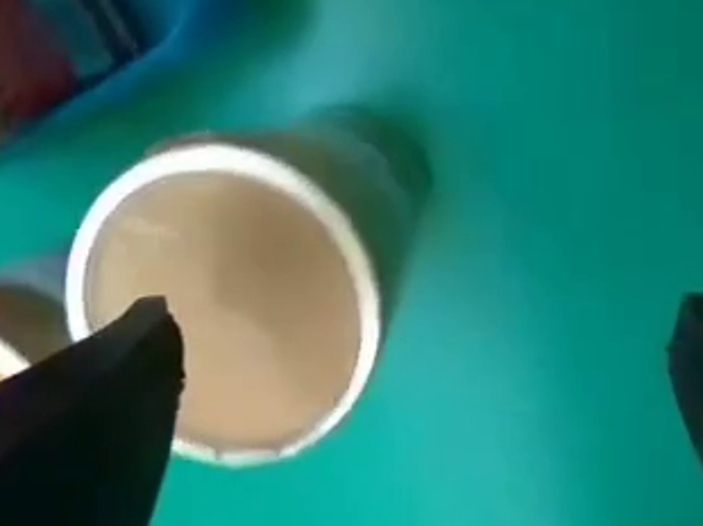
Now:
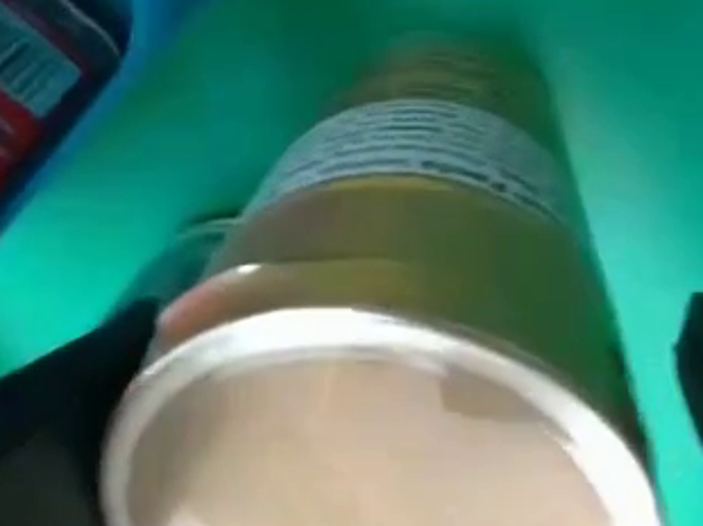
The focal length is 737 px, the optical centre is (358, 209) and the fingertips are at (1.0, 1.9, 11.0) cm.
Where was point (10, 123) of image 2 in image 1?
[60, 70]
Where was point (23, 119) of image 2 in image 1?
[68, 71]
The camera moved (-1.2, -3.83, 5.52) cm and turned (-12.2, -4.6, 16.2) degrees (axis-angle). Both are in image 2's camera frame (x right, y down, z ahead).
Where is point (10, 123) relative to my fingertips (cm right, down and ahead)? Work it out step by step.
Match in image 1: (60, 70)
Lens distortion: small
Corrected for the turn = (60, 70) rotated by (12.2, 4.6, -16.2) degrees = (63, -7)
Disparity in y = -7 - 123 = -130 px
Pixels from centre = -7 - 209 = -216 px
Depth = (focal length * move down - pixels from centre * move ahead) / disparity = (737 * (-3.83) - (-216) * 5.52) / (-130) = (-2822.71 - (-1192.32)) / (-130) = -1630.39 / (-130) = 12.5 cm
Right of the camera = (x - centre x) * depth / focal length = (10 - 358) * 12.5 / 737 = -5.9 cm
Down from the camera = (y - centre y) * depth / focal length = (123 - 209) * 12.5 / 737 = -1.5 cm
From the fingertips = (right, down, depth) - fingertips = (-5.9, -1.5, 12.5) - (1.0, 1.9, 11.0) = (-6.9, -3.4, 1.5) cm
Between the fingers? no
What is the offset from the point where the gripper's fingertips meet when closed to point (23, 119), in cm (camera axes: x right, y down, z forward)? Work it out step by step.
Match in image 1: (68, 71)
Lens distortion: small
Corrected for the turn = (68, 71) rotated by (12.2, 4.6, -16.2) degrees = (71, -9)
Disparity in y = -9 - 119 = -128 px
Pixels from centre = -9 - 209 = -218 px
Depth = (focal length * move down - pixels from centre * move ahead) / disparity = (737 * (-3.83) - (-218) * 5.52) / (-128) = (-2822.71 - (-1203.36)) / (-128) = -1619.35 / (-128) = 12.7 cm
Right of the camera = (x - centre x) * depth / focal length = (23 - 358) * 12.7 / 737 = -5.8 cm
Down from the camera = (y - centre y) * depth / focal length = (119 - 209) * 12.7 / 737 = -1.6 cm
From the fingertips = (right, down, depth) - fingertips = (-5.8, -1.6, 12.7) - (1.0, 1.9, 11.0) = (-6.8, -3.5, 1.7) cm
Between the fingers? no
